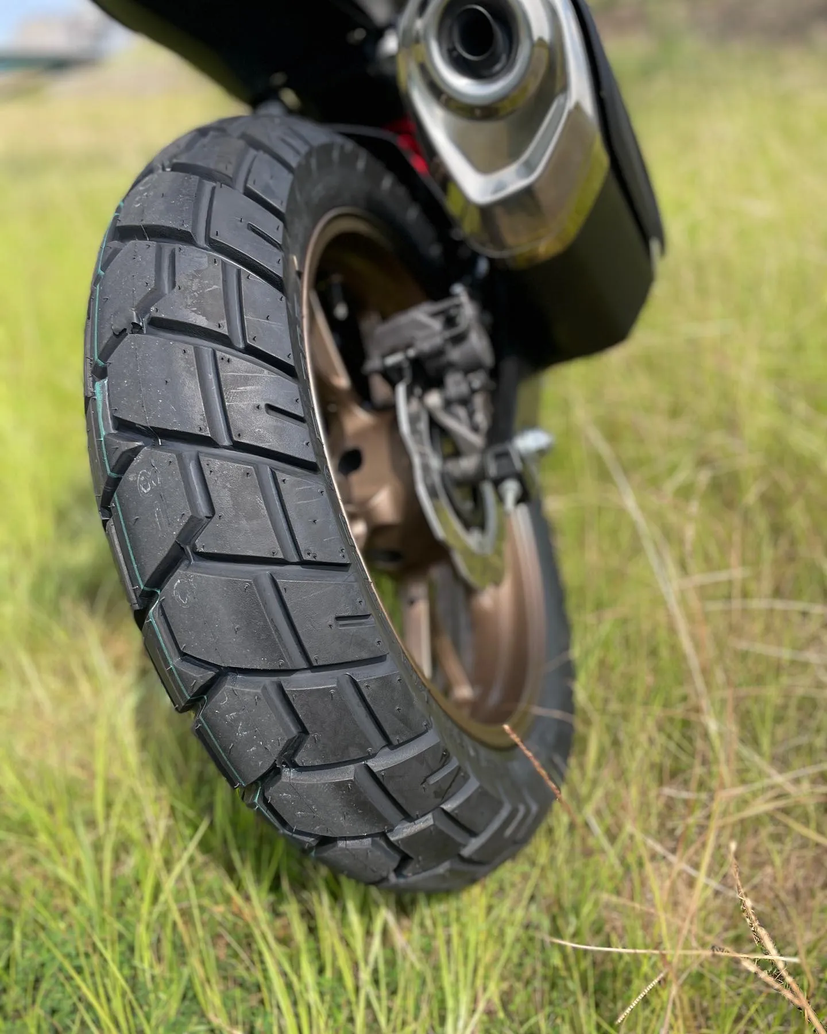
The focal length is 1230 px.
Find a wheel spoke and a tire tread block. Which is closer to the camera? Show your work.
Wheel spoke: pixel (327, 354), depth ≈ 92.2 cm
Tire tread block: pixel (153, 515), depth ≈ 70.1 cm
Compare the depths: 70.1 < 92.2
Closer: tire tread block
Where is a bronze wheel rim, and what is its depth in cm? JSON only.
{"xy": [389, 512], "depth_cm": 94.0}
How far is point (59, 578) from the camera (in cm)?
133.1
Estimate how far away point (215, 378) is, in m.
0.708
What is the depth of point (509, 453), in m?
0.984
